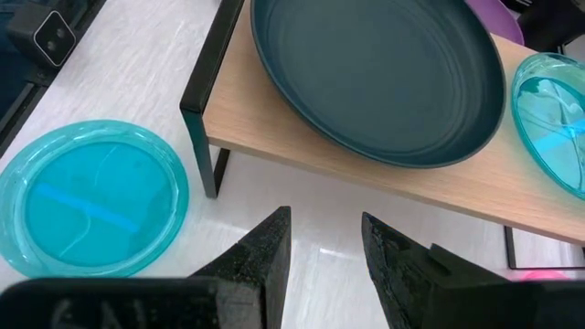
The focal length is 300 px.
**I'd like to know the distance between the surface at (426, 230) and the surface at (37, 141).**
0.421 metres

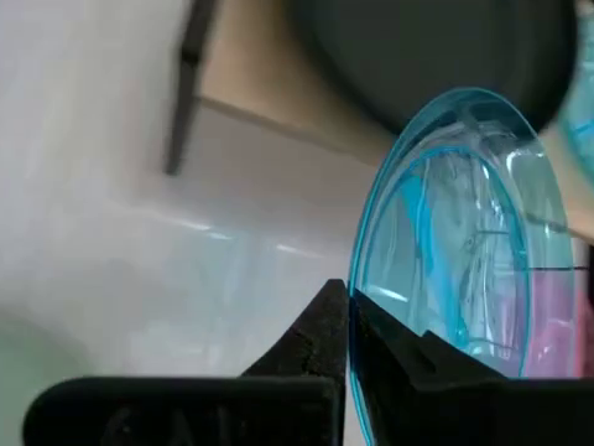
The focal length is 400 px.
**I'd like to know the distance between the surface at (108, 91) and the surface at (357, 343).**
0.291 metres

